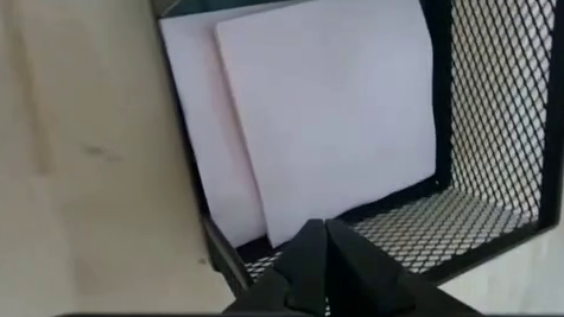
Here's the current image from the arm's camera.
Prompt: Which one's further back, the surface at <432, 109> or the surface at <83, 192>?
Response: The surface at <432, 109> sits farther back.

Prompt: From the camera, how far is the surface at <481, 135>?
Response: Looks like 15.1cm.

Prompt: Give me the depth of the surface at <207, 227>.
Response: That's 12.5cm.

Prompt: Find the depth of the surface at <311, 51>.
Response: Close to 12.8cm.

Prompt: Tell me if the surface at <130, 296> is beyond 7.6cm from the camera.
Response: yes

Prompt: I'd like the distance from the camera to the surface at <372, 112>.
Response: 14.2cm or so.

Prompt: Measure how far the surface at <311, 51> and the surface at <130, 296> are from each other.
Response: Around 9.9cm, point to point.

